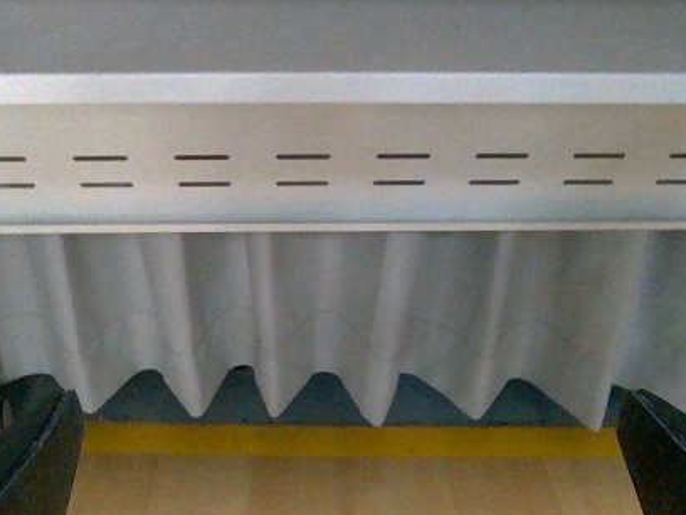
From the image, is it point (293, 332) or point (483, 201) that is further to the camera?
point (293, 332)

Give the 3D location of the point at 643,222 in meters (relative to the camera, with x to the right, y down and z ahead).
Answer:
(0.289, -0.034, 0.678)

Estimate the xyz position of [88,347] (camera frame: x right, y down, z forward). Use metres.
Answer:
(-0.301, 0.107, 0.771)

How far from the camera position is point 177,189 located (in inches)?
23.93

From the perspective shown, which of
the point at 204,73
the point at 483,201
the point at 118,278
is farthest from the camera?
the point at 118,278

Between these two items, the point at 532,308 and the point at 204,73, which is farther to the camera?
the point at 532,308

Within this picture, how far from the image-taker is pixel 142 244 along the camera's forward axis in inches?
28.20

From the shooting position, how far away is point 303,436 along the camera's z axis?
857 mm

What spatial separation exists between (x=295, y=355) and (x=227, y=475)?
167 millimetres

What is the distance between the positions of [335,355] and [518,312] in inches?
8.92

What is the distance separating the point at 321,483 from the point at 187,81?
21.66 inches

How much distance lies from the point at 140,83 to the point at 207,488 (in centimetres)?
53.4

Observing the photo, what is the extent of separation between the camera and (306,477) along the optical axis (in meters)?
0.810

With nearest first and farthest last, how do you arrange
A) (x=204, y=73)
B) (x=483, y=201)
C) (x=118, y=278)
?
(x=204, y=73)
(x=483, y=201)
(x=118, y=278)

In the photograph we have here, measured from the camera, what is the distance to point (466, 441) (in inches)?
34.31

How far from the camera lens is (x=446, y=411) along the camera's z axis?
89.4 centimetres

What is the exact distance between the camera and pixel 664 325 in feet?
2.672

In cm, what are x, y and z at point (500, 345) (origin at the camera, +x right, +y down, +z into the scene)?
(19.0, 10.7, 84.0)

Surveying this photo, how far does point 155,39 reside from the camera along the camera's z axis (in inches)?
17.87

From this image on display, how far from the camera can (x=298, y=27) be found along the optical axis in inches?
19.23

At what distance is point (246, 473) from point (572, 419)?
0.431 m

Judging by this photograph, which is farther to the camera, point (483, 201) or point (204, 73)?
point (483, 201)

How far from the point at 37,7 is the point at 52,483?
49.4 centimetres
